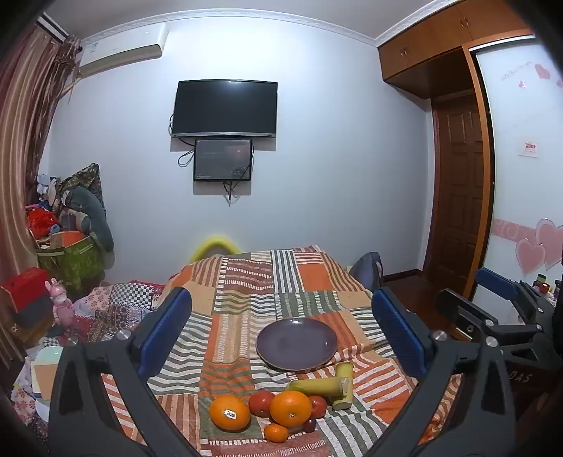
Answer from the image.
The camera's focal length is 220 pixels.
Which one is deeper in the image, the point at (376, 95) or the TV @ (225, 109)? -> The point at (376, 95)
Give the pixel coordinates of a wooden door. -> (457, 197)
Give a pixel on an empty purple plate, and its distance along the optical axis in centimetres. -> (296, 343), 47 cm
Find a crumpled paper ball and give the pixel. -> I can't see the crumpled paper ball here.
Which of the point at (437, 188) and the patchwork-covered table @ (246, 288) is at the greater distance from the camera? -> The point at (437, 188)
